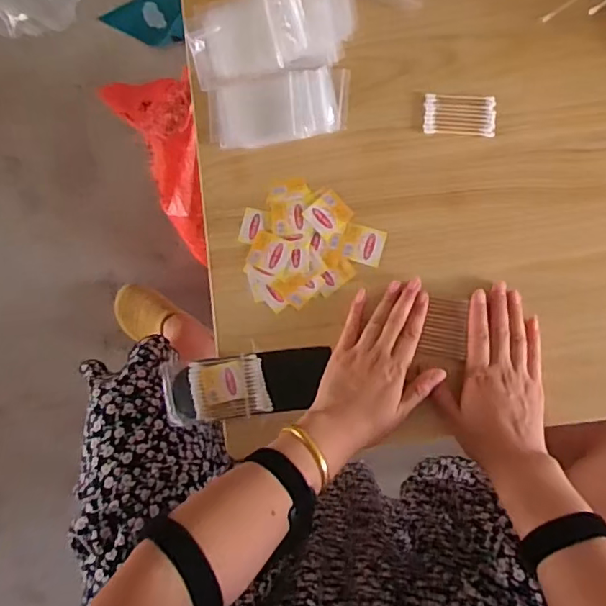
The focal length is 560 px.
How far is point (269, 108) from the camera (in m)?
0.591
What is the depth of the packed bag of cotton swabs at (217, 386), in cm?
58.3
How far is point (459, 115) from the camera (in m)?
0.588
